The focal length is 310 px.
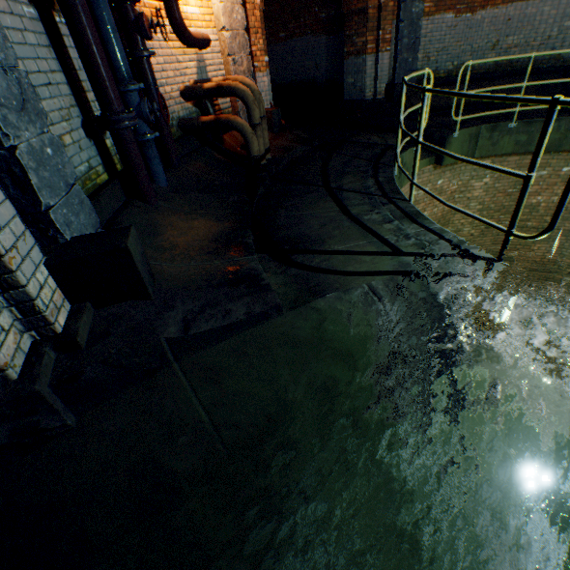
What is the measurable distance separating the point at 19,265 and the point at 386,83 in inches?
398

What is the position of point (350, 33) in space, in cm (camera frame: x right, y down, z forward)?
(182, -700, 842)

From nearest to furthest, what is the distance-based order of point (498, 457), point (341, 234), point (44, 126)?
1. point (498, 457)
2. point (44, 126)
3. point (341, 234)

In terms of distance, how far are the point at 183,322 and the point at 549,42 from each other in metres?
12.2

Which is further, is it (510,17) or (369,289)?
(510,17)

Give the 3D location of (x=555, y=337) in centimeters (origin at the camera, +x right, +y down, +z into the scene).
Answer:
(857, 166, 963)

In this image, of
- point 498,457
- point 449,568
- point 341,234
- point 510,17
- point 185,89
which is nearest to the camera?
point 449,568

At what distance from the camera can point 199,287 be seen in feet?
8.28

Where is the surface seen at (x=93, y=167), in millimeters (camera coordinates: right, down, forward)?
(-1942, -1194, 3162)

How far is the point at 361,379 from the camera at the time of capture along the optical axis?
2093mm

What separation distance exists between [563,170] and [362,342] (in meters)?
8.69

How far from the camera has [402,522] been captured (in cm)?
145

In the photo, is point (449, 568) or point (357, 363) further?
point (357, 363)

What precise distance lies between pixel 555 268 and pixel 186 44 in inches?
415

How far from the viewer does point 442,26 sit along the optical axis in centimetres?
833

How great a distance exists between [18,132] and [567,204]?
34.9ft

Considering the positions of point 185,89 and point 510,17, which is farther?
point 510,17

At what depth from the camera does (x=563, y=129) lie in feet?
21.8

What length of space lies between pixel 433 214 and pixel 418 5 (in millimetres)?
5472

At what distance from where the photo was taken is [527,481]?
1.52 m

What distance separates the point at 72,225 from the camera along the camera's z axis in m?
2.26

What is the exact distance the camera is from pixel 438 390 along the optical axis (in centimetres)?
196

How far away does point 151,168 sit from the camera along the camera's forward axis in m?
3.89
